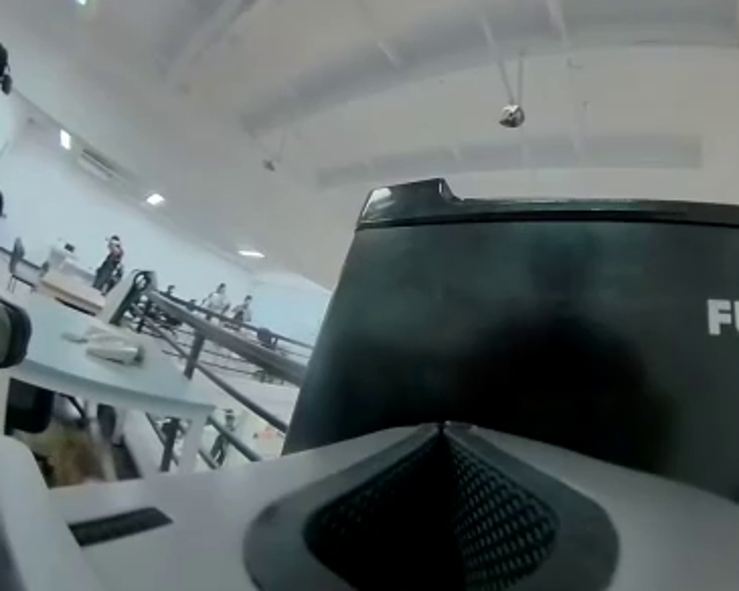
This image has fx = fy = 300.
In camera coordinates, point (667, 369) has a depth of 7.1 centimetres.
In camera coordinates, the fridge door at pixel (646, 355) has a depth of 7.7 centimetres.
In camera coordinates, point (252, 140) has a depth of 402.6 centimetres.
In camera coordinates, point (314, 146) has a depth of 398.4 centimetres.
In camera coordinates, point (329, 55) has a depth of 252.9 centimetres.
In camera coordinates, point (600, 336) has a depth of 8.9 centimetres.
